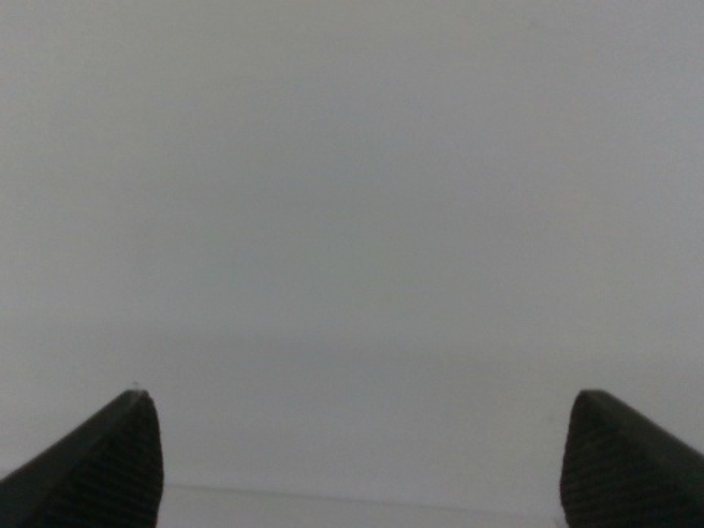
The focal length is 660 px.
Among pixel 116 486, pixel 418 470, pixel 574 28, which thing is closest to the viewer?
pixel 116 486

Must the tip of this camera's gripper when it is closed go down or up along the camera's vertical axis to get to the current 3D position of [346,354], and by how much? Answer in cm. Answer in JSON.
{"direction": "down", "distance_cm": 5.0}

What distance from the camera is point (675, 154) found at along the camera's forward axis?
0.529 meters

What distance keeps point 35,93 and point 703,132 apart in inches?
20.48

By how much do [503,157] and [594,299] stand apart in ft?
0.492

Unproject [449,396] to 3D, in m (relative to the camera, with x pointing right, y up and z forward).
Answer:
(0.089, -0.122, 0.614)

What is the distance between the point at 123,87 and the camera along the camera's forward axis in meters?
0.514

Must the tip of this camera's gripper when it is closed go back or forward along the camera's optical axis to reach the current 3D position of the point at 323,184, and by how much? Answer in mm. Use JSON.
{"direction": "forward", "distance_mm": 421}

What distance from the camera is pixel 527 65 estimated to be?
1.664 ft

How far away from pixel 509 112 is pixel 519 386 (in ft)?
0.809

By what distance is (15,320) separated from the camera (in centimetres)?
59.1

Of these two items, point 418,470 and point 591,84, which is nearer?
point 591,84

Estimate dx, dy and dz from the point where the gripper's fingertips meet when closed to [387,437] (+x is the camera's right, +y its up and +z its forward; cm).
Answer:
(3.2, -13.4, 51.3)

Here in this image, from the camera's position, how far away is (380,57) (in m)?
0.505

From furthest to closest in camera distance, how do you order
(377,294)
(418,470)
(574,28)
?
(418,470) > (377,294) > (574,28)

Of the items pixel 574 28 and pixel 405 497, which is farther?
pixel 405 497

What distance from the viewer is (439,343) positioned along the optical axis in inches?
23.33

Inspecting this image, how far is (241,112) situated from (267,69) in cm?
3.9

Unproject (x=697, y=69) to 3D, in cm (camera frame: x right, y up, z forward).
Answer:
(25.8, 14.5, 50.7)

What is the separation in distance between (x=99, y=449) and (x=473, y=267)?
0.494 metres

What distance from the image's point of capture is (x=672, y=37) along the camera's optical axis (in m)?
0.500

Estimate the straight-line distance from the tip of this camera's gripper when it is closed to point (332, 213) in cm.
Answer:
43.7

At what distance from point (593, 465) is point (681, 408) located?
576 mm

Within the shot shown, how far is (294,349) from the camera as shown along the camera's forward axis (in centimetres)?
59.8

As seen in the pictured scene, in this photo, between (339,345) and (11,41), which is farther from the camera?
(339,345)

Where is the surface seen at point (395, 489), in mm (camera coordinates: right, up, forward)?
(42, -220, 654)

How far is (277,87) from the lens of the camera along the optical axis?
1.683 feet
